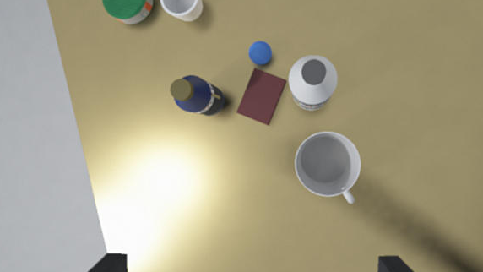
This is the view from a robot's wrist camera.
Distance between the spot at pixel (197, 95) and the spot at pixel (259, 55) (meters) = 0.138 meters
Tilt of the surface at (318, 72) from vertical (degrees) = 90 deg
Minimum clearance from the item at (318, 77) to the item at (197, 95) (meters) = 0.121 meters
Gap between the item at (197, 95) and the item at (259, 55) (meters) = 0.075 meters
